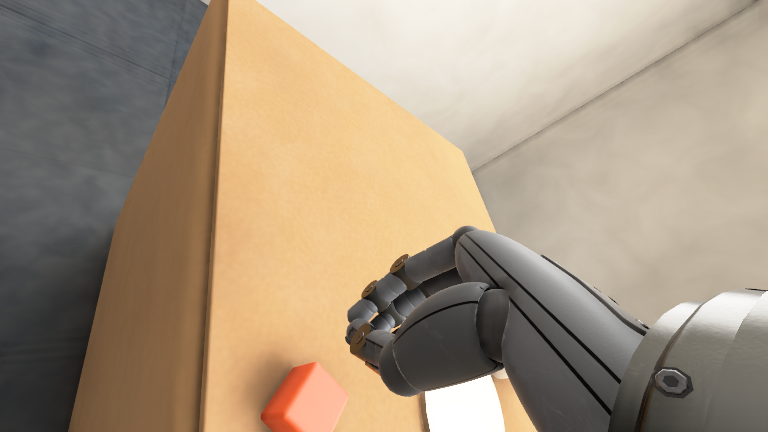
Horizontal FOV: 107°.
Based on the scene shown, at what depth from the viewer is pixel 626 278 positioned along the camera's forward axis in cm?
217.8

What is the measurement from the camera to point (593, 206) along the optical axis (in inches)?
94.80

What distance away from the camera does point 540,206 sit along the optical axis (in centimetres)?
269.1

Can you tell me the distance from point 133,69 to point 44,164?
0.455m

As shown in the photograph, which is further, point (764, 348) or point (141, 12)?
point (141, 12)

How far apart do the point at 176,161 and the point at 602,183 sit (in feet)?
9.659

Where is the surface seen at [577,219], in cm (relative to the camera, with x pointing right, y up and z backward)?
(167.7, -3.0, -246.8)

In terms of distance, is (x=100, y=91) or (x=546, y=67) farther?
(x=546, y=67)

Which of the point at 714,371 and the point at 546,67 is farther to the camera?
the point at 546,67

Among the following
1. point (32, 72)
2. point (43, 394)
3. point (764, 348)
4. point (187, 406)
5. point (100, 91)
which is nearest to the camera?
point (764, 348)

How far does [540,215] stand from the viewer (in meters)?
2.676

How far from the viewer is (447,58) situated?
1889mm

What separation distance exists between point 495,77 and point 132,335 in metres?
2.415

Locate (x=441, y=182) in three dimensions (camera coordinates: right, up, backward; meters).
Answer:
(0.114, 0.066, -0.563)

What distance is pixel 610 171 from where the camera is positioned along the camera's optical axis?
237.5 cm

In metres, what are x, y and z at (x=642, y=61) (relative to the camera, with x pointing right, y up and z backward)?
(2.069, 1.237, -2.280)

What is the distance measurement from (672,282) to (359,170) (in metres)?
2.688

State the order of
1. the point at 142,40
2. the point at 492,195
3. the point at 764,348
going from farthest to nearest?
the point at 492,195
the point at 142,40
the point at 764,348

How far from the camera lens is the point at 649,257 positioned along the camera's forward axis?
2113 millimetres

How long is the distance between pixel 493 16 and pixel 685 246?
2050 mm

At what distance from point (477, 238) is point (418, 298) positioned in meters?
0.062

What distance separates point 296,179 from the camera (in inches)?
11.19

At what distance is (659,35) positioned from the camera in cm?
208.4
